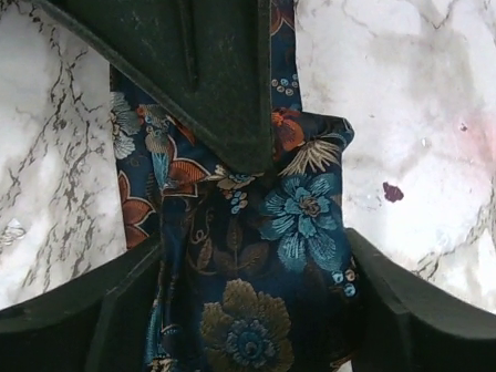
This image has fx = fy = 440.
How far are the gripper fingertips from the fabric at 258,309? (Unit: inches) Answer: 1.6
